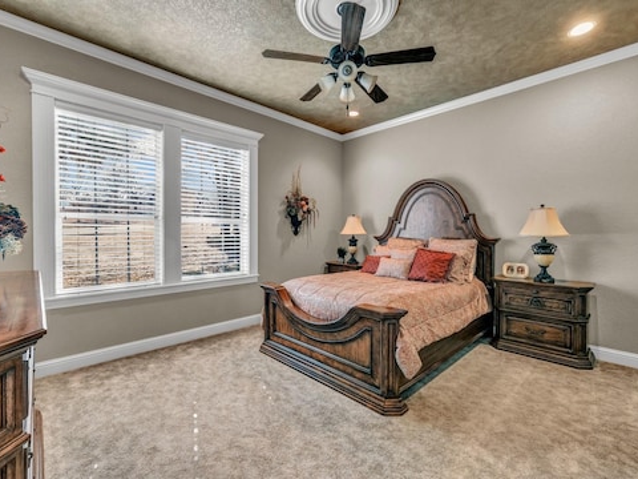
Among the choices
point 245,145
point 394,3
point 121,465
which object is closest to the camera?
point 121,465

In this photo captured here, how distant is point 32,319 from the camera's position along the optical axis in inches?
40.3

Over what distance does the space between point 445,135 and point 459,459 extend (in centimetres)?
366

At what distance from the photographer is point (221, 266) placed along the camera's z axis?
403 centimetres

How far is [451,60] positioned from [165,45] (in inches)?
106

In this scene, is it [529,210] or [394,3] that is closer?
[394,3]

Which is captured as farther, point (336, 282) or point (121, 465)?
point (336, 282)

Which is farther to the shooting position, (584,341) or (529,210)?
(529,210)

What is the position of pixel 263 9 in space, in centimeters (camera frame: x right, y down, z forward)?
(-42, -175, 245)

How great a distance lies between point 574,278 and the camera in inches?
126

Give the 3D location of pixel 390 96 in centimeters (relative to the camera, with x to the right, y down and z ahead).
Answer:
(87, -175, 390)

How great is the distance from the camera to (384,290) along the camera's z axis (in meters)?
2.87

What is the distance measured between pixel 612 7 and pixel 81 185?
4.59m

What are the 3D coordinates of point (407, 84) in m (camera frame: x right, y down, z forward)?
(1.00, -1.75, 3.60)

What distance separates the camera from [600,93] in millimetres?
3062

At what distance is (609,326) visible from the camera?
3.01 meters

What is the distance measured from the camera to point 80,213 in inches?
117

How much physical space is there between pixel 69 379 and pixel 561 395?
12.8ft

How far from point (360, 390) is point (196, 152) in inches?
120

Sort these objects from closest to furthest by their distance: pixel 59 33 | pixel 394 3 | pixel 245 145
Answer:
1. pixel 394 3
2. pixel 59 33
3. pixel 245 145

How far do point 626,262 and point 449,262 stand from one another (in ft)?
5.04

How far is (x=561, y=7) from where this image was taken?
2.37 m

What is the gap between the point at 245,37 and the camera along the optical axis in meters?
2.80
